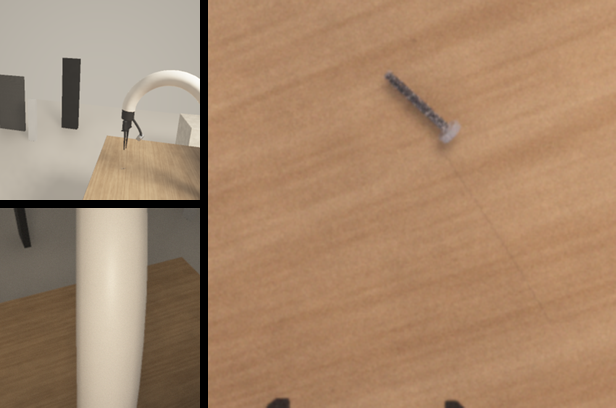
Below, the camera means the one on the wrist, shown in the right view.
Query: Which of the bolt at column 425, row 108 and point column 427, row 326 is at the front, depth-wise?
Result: bolt at column 425, row 108
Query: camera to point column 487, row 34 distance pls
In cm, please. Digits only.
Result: 21.2
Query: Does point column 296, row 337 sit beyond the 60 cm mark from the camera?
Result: no
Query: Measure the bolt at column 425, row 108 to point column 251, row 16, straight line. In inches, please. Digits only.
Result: 2.1
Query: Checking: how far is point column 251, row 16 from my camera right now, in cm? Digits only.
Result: 21.3
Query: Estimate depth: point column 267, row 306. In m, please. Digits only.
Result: 0.256
